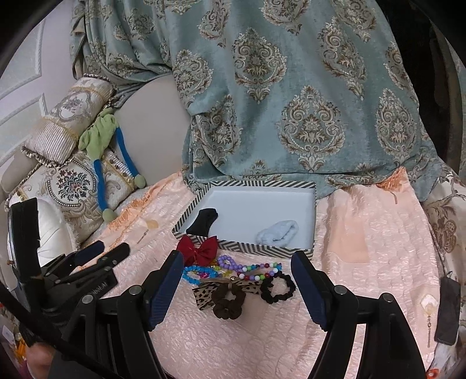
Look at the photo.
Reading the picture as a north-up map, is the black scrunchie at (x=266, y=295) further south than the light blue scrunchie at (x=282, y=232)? yes
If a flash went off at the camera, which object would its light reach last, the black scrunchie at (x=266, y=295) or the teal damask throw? the teal damask throw
